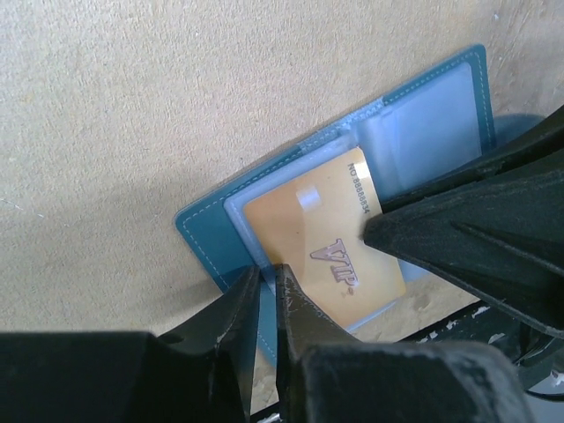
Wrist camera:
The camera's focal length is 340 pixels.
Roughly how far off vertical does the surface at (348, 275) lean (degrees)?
84

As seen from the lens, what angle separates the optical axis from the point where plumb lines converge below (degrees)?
31

